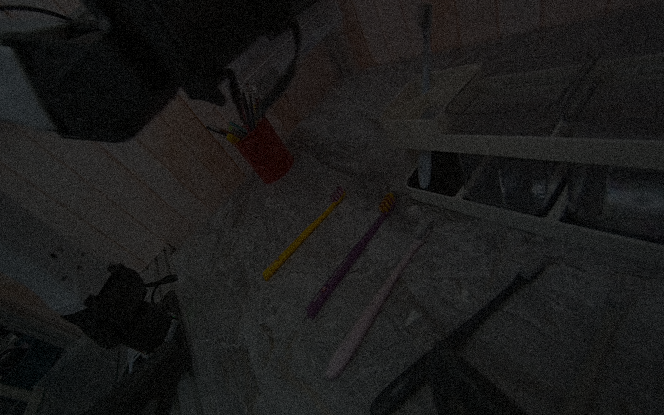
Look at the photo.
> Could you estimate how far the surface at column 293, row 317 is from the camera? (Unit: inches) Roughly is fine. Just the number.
13
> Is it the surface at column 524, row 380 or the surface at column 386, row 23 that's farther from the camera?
surface at column 386, row 23
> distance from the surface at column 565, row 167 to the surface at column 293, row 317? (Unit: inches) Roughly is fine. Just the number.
12
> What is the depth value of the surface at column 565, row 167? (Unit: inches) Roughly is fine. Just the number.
9
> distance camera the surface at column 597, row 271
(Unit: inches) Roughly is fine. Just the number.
9
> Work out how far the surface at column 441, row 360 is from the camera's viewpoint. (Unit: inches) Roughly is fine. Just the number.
4
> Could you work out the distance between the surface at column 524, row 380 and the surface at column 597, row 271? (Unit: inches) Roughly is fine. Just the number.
4
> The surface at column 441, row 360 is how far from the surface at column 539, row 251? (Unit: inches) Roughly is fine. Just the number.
8
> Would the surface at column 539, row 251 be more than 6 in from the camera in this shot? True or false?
True.
